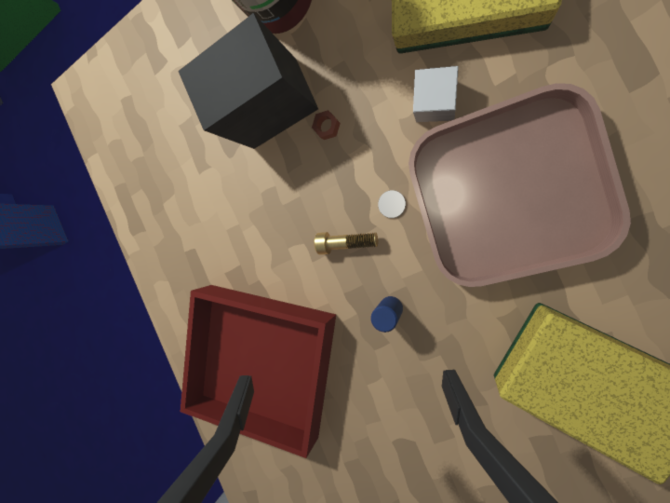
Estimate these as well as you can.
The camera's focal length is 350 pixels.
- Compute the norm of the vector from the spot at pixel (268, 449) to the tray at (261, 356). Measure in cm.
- 7.8 cm
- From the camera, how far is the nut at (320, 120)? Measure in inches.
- 9.5 in
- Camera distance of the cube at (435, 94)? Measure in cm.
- 20.0 cm
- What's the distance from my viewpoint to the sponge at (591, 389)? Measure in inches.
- 7.2 in
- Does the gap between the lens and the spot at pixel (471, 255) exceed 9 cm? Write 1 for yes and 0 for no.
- 1
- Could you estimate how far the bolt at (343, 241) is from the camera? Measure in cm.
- 23.5 cm
